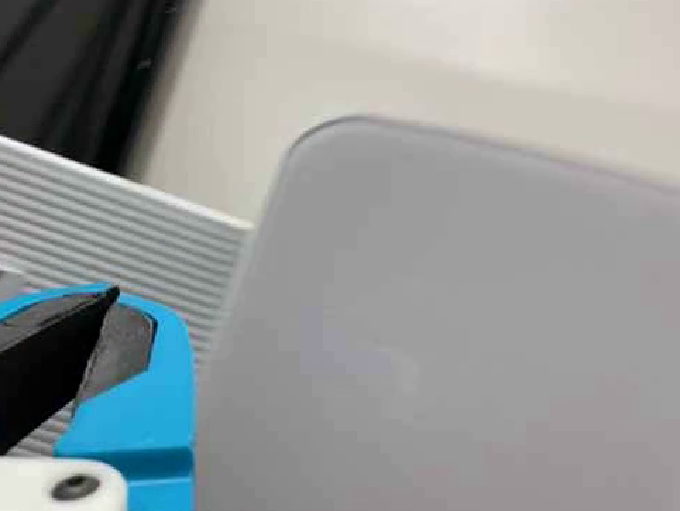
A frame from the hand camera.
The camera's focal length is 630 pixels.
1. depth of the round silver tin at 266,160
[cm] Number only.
Not visible.
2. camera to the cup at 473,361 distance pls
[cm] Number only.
No cup in this image.
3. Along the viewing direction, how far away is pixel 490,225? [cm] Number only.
30.5
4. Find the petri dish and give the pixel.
Can't see any petri dish.
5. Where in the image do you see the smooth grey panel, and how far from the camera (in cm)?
484,347, 29.9 centimeters
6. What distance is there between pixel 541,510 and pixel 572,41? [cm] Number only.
76.2
